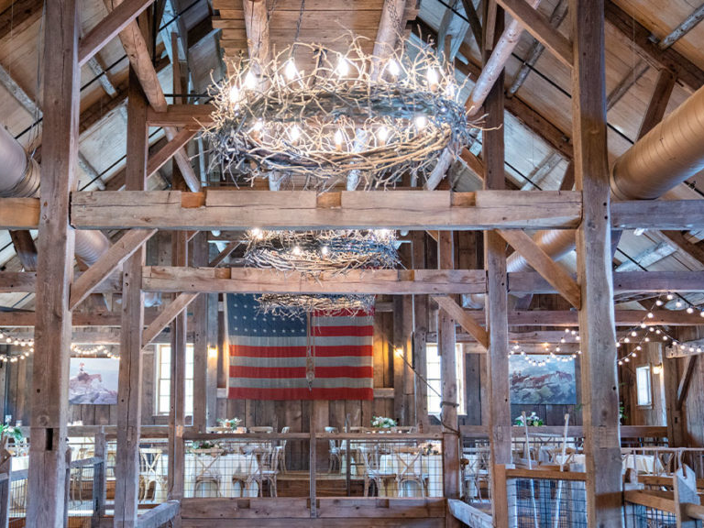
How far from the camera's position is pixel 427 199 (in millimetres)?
6358

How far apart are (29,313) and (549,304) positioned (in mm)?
10872

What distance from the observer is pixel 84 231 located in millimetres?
9902

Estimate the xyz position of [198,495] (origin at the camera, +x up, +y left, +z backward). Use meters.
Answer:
(-3.61, 2.39, -12.87)

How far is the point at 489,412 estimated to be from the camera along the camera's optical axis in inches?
364

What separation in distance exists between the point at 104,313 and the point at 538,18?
1005cm

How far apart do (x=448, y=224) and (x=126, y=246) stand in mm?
2540

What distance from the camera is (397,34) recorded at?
23.7 ft

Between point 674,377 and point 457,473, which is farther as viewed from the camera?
point 674,377

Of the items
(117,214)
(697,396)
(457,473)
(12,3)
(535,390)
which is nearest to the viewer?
(117,214)

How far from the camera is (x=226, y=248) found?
15.1m

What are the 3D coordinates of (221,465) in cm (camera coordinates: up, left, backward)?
(-317, 206, -1303)

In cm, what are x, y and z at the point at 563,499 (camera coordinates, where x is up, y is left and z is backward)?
(-258, -232, -923)

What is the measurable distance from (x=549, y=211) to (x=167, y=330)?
43.0 ft

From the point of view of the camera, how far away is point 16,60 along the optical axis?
31.7 ft

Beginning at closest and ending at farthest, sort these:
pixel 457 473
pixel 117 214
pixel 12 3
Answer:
pixel 117 214 → pixel 12 3 → pixel 457 473

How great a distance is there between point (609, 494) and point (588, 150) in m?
2.53

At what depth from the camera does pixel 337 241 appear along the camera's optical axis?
904 cm

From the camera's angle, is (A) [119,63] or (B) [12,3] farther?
(A) [119,63]

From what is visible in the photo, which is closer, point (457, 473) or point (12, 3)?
point (12, 3)

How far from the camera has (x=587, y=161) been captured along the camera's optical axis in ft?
21.0

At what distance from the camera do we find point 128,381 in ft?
29.8

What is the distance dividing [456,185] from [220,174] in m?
4.97
